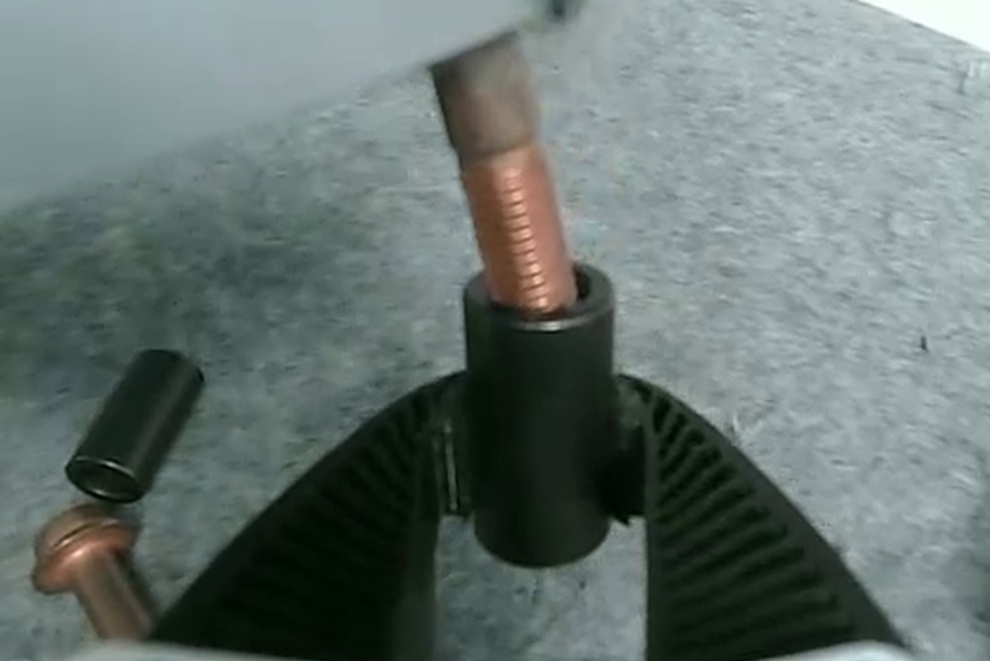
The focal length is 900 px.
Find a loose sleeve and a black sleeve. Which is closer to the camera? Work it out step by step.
Loose sleeve: pixel (135, 424), depth ≈ 20.9 cm
Black sleeve: pixel (537, 414), depth ≈ 10.8 cm
Depths: 10.8 < 20.9
Closer: black sleeve
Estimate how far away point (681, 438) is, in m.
0.110
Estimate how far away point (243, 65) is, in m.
0.065
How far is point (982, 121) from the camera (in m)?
0.388
